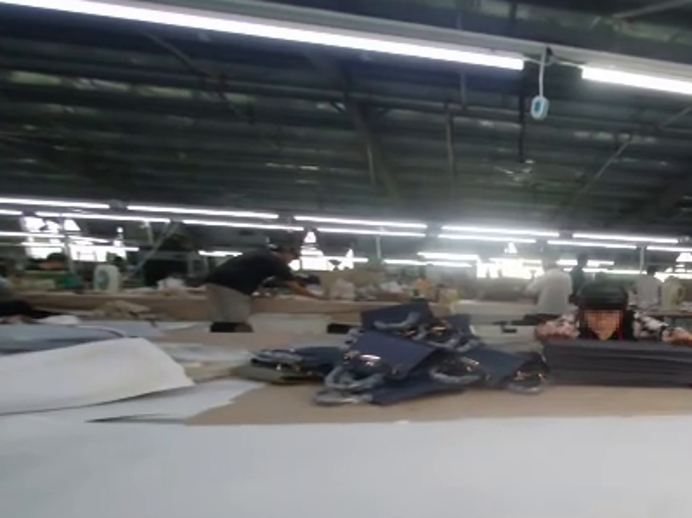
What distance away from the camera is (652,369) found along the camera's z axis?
1.234 metres

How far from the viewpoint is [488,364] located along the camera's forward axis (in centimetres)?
127.5

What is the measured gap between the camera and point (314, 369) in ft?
4.954

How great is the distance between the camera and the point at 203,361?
1.495 m

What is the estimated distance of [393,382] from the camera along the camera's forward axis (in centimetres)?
119.9

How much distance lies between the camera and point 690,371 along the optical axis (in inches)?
47.33

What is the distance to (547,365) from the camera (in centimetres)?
133.1

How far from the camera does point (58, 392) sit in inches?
49.79
